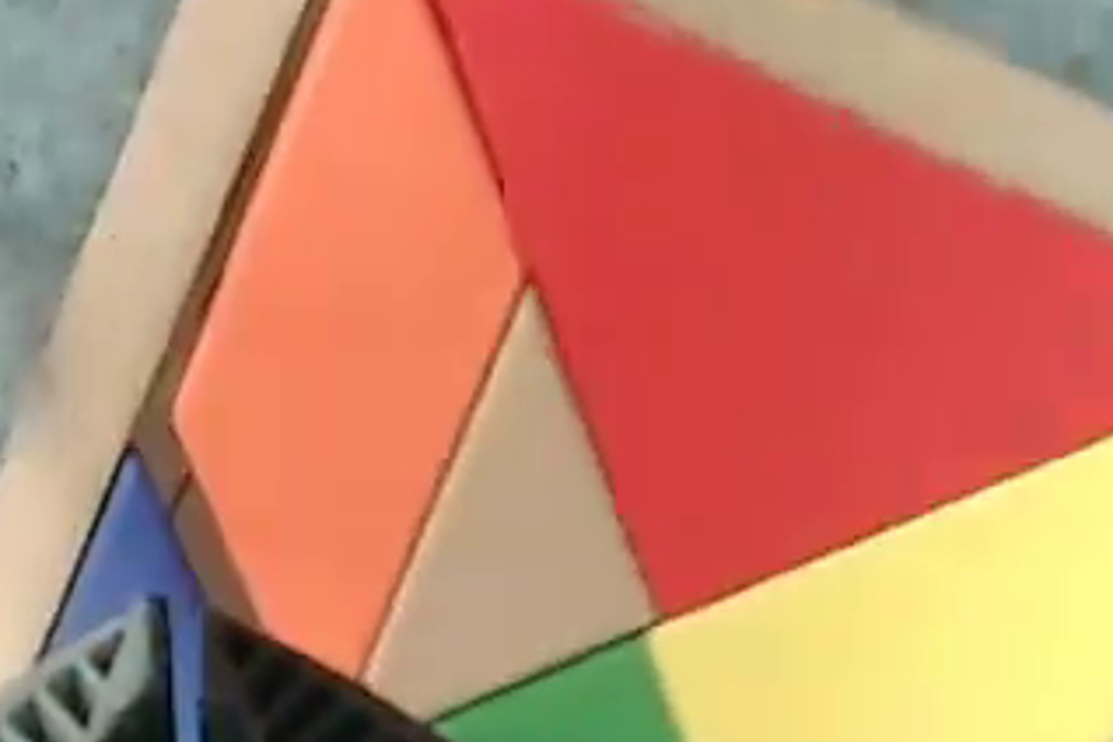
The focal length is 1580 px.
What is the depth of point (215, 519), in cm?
15.2
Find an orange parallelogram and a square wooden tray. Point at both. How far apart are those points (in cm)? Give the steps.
Orange parallelogram: at (355, 337), depth: about 15.0 cm
Square wooden tray: at (862, 61), depth: about 15.2 cm
Difference in the image plane: about 5.5 cm
Depth difference = 15.2 - 15.0 = 0.2 cm
Straight-line distance = sqrt(difference in the image plane^2 + depth difference^2) = sqrt(5.5^2 + 0.2^2) = 5.5 cm
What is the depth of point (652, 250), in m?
0.150
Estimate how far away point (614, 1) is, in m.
0.148
